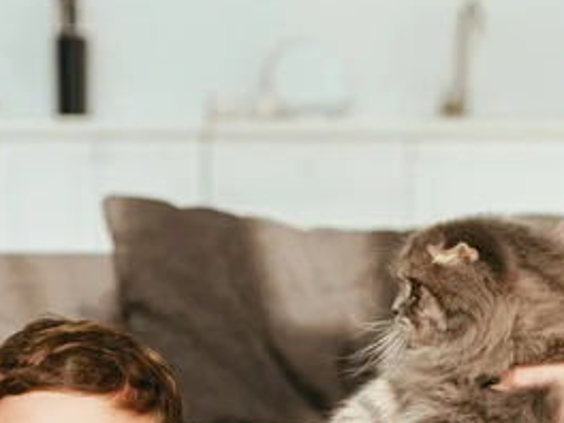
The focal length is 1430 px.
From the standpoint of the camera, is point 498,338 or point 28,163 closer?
point 498,338

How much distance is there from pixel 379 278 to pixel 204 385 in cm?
35

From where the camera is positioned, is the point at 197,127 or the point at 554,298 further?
the point at 197,127

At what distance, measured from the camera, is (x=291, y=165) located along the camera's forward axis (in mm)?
4961

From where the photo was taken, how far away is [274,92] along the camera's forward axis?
5.39 meters

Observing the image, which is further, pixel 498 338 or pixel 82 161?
pixel 82 161

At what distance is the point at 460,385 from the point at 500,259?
0.14 meters

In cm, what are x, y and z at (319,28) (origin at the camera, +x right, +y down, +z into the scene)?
(15, -72, 560)

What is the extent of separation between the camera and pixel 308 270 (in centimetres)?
236

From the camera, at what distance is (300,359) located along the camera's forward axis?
89.9 inches

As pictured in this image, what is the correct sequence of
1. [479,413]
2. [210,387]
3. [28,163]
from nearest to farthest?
[479,413], [210,387], [28,163]

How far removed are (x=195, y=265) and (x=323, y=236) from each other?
0.24 meters

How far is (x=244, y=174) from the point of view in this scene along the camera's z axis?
16.2 feet

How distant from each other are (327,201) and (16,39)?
138 centimetres

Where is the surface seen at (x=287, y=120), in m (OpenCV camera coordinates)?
(0.02, -0.31, 4.95)

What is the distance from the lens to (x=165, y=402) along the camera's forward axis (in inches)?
57.1

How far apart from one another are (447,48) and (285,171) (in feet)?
3.53

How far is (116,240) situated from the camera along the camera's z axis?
2366mm

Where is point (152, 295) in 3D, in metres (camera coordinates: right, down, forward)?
(-0.21, 0.13, 2.29)

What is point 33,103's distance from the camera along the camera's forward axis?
5450mm

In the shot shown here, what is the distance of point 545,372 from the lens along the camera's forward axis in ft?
4.41

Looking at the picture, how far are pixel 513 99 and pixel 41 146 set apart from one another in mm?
1964

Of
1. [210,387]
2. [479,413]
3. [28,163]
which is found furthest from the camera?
[28,163]
